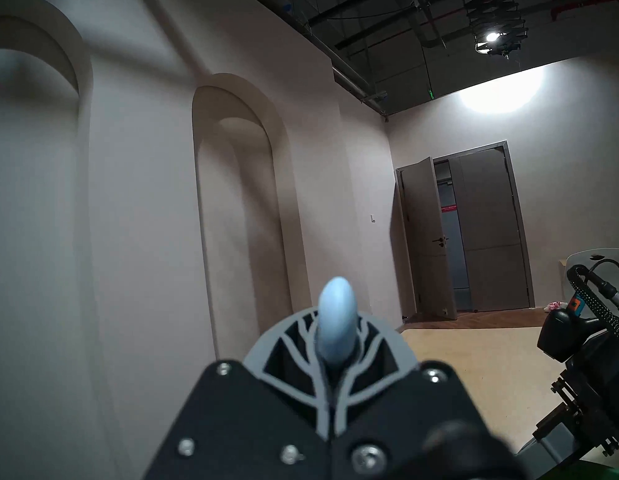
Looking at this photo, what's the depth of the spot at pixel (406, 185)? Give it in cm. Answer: Roughly 436.9 centimeters.
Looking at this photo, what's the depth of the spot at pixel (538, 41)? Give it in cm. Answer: Roughly 337.4 centimeters.
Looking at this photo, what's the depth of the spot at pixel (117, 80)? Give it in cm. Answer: Roughly 122.0 centimeters.
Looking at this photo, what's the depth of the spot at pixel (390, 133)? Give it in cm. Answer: Roughly 458.3 centimeters.
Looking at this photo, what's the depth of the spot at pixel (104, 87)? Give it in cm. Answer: Roughly 117.4 centimeters.
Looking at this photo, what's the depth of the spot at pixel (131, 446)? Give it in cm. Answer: Roughly 108.3 centimeters.
